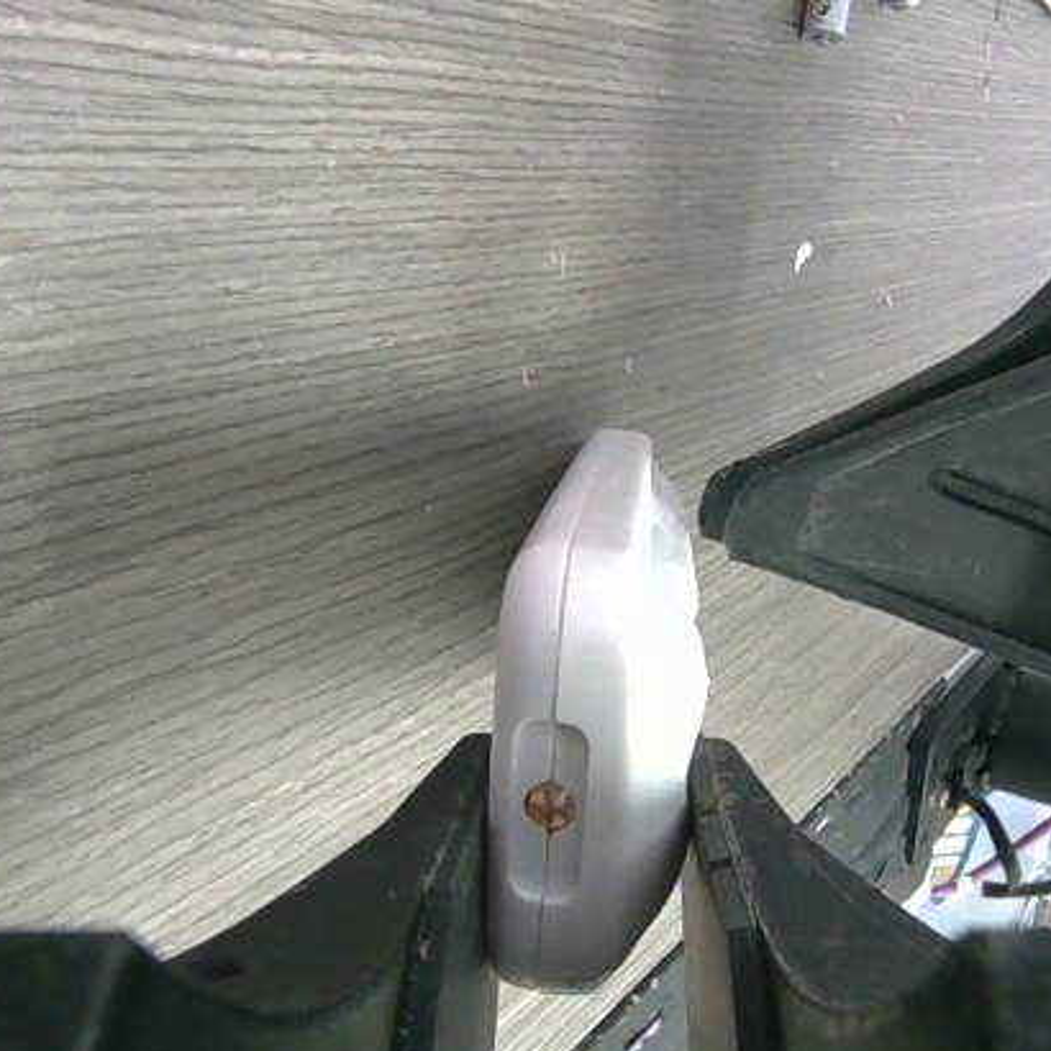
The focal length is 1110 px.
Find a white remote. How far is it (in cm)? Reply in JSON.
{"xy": [598, 639], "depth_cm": 10.5}
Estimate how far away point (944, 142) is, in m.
0.351
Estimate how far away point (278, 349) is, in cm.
15.7
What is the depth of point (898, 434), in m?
0.182
